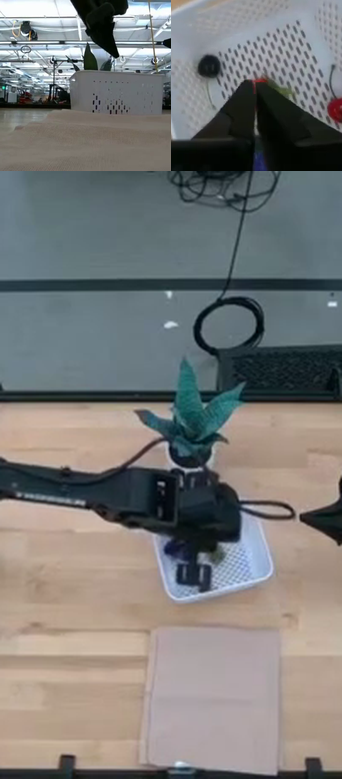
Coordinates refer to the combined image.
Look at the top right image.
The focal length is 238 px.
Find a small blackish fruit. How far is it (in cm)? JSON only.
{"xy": [208, 67], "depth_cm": 24.3}
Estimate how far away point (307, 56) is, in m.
0.236
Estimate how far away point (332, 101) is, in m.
0.222
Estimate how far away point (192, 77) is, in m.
0.238
